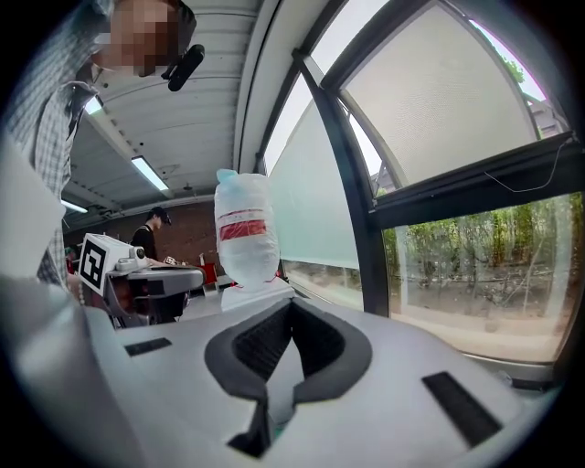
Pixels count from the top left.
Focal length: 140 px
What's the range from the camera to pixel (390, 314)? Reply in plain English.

Measured from the camera, pixel (390, 314) is 57.6 cm away.

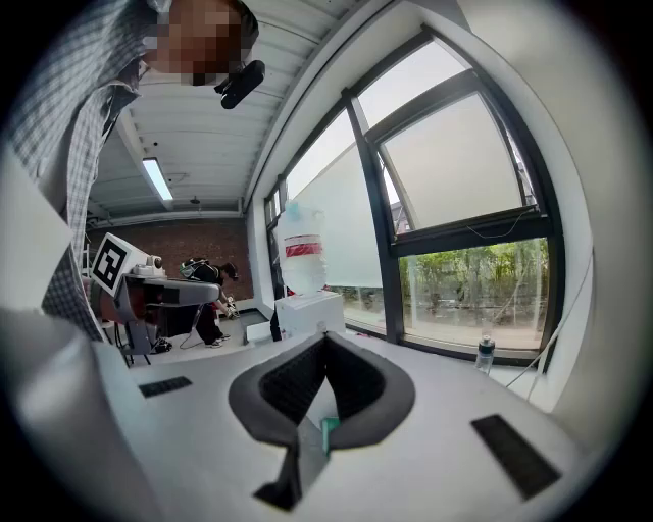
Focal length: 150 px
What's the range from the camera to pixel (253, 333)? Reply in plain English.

Measured from the camera, pixel (253, 333) is 131.2 cm away.

